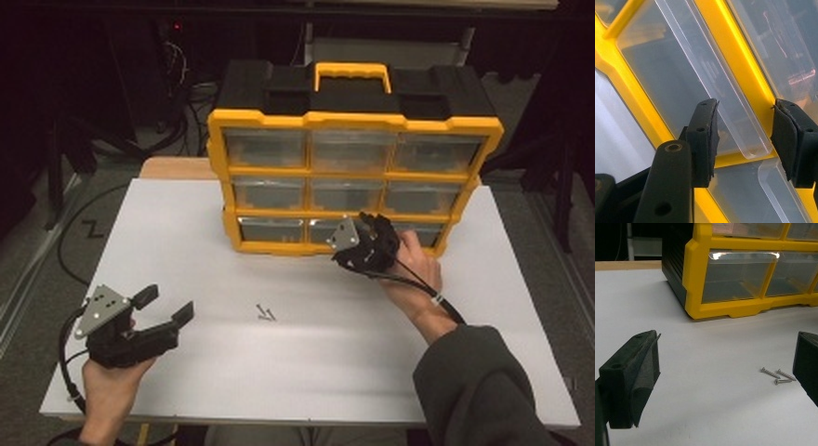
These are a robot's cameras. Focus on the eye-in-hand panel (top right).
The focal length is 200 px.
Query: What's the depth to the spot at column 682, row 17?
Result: approximately 10.5 centimetres
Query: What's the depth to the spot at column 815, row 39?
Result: approximately 8.9 centimetres
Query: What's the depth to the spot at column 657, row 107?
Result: approximately 16.4 centimetres
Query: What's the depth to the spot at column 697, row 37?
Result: approximately 10.6 centimetres
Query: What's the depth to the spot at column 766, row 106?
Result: approximately 10.6 centimetres
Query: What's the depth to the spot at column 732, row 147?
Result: approximately 13.6 centimetres
